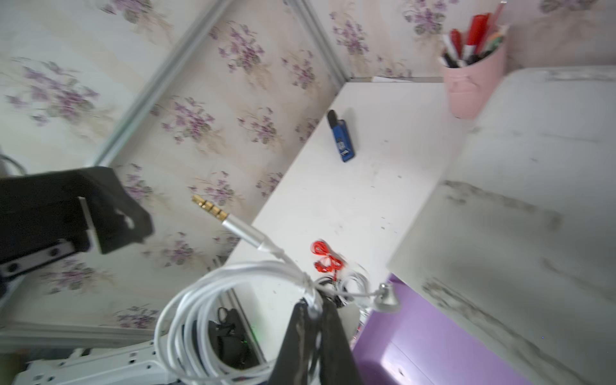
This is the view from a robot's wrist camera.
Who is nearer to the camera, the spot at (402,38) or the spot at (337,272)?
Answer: the spot at (337,272)
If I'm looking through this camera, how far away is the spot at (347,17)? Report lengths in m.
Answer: 0.579 m
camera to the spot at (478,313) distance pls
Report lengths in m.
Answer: 0.131 m
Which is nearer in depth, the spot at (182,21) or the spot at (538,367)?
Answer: the spot at (538,367)
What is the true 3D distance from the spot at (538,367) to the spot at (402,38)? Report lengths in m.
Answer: 0.612 m
